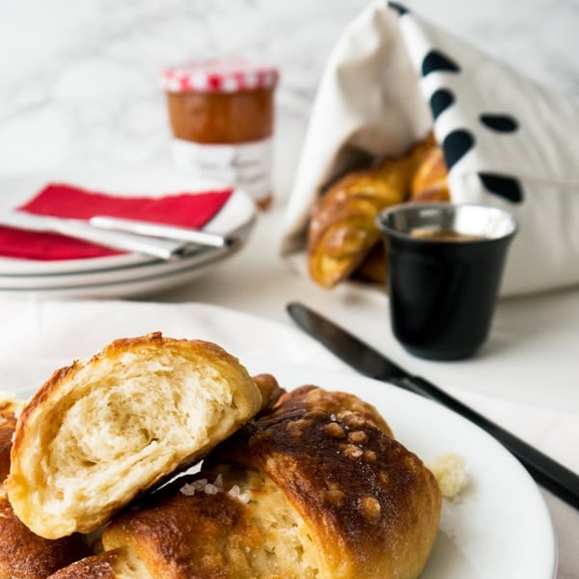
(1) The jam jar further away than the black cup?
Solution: Yes.
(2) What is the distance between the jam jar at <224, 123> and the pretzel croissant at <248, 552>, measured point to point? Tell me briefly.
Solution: Somewhere around 40.7cm.
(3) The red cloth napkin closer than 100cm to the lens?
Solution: Yes.
